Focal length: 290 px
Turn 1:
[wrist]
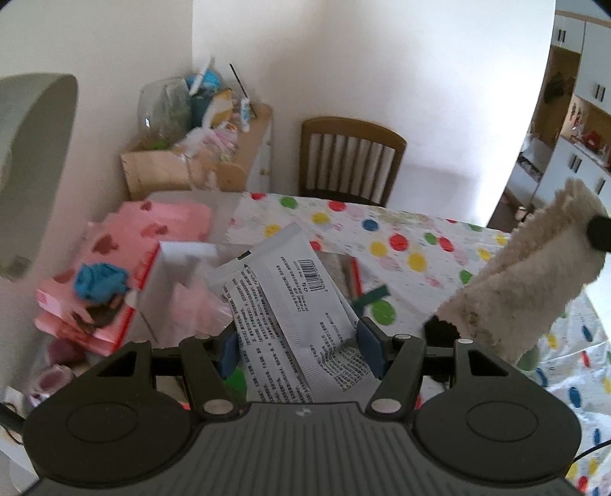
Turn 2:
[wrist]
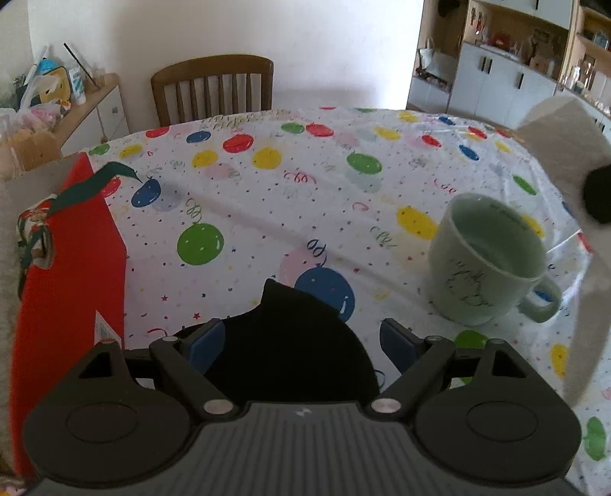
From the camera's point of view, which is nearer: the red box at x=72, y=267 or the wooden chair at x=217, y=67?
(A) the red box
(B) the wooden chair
A
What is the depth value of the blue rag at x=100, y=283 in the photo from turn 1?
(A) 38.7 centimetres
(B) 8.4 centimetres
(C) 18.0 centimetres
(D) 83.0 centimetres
A
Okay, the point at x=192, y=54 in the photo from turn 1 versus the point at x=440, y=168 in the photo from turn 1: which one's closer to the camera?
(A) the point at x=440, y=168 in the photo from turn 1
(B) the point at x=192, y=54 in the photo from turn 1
B
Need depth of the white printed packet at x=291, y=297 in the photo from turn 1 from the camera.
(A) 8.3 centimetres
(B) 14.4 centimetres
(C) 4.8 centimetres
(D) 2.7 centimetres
B
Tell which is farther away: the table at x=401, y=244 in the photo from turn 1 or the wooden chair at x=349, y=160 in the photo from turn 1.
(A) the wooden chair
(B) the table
A
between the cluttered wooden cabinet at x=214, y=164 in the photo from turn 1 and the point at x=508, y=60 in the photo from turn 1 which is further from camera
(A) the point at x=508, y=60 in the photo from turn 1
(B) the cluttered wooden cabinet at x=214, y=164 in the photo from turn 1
A
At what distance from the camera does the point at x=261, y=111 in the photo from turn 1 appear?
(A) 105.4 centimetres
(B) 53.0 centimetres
A
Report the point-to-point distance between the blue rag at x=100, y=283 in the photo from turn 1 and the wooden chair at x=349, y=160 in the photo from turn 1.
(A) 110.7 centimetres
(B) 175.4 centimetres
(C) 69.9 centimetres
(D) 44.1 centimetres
A
